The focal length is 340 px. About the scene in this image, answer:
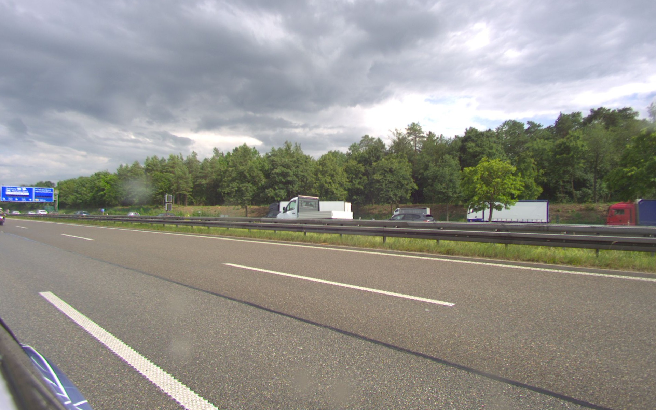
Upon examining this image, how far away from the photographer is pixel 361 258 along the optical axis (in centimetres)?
955

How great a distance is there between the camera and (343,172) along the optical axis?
71.6 metres

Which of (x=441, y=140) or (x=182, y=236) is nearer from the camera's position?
(x=182, y=236)

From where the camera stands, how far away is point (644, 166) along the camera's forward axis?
86.8 feet

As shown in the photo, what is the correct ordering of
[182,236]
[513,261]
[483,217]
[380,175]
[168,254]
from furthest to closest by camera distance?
[380,175] → [483,217] → [182,236] → [168,254] → [513,261]

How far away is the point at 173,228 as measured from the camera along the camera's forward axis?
73.1ft

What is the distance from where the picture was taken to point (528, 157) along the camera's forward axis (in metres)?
56.9

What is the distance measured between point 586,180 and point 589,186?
246 inches

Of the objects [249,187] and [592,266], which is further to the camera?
[249,187]

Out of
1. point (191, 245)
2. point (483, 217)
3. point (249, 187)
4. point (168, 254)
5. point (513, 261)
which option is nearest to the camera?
point (513, 261)

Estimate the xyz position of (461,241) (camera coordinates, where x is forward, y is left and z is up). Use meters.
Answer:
(10.03, -4.08, -1.07)

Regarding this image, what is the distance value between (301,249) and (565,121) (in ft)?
264

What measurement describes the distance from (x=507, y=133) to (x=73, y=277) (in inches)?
3261

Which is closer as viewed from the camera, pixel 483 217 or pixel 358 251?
pixel 358 251

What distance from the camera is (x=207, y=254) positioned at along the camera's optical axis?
11.0 metres

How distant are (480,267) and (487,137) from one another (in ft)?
203

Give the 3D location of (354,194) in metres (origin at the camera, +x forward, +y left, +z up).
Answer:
(72.98, -6.75, 1.88)

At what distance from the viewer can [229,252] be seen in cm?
1141

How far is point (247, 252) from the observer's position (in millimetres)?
11274

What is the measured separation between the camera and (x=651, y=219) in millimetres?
38502

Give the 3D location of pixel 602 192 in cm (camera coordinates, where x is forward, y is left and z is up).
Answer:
(6173, -5060, 198)

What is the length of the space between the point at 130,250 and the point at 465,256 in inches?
447

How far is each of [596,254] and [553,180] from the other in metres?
68.1
